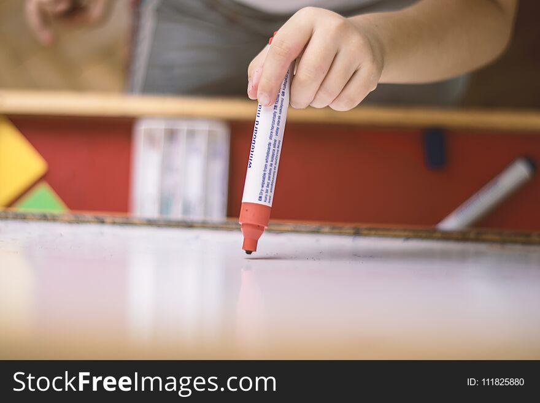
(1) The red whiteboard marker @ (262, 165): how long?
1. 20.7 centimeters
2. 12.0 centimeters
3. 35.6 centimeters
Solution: 2
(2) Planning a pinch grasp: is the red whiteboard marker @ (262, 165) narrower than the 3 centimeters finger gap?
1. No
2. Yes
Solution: 2
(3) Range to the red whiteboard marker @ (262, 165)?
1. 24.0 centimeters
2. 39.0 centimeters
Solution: 2
